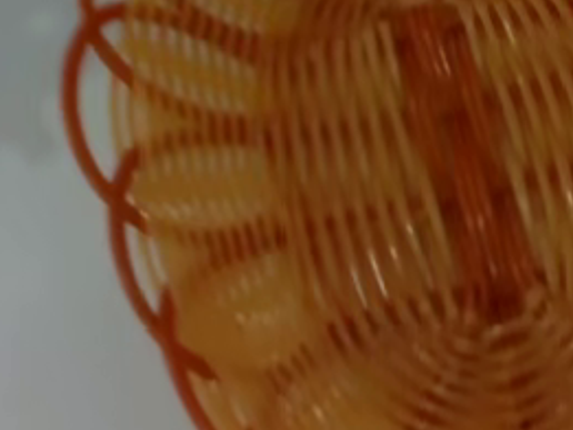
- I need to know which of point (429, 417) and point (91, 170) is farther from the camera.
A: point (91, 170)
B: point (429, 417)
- A
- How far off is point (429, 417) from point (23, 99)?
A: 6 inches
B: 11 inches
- A
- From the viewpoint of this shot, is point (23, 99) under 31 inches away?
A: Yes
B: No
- A
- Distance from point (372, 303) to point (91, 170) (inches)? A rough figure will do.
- 3 inches
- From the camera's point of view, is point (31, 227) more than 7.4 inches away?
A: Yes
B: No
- A
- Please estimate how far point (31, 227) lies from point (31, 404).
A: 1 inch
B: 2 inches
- B
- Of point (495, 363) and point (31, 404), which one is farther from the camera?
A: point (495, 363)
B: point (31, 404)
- B
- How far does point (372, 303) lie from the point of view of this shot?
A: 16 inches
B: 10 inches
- B
